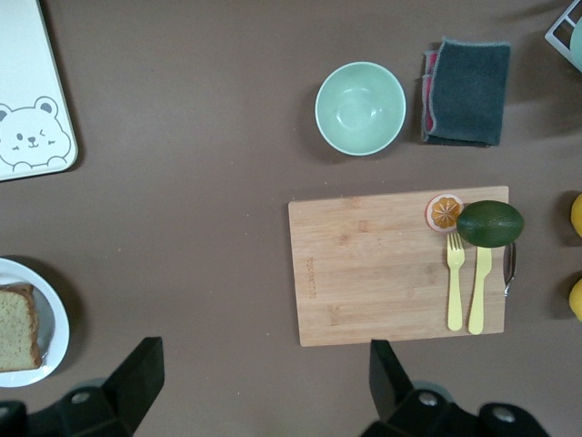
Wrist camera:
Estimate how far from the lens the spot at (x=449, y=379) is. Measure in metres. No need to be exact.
roughly 0.59 metres
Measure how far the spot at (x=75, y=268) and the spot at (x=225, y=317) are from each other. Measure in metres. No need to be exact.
roughly 0.26 metres
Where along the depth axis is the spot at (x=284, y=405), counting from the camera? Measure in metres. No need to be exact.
roughly 0.61 metres
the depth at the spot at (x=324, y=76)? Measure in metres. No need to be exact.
roughly 0.51 metres
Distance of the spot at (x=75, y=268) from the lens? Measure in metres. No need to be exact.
roughly 0.58 metres
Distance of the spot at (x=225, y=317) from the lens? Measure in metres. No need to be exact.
roughly 0.58 metres
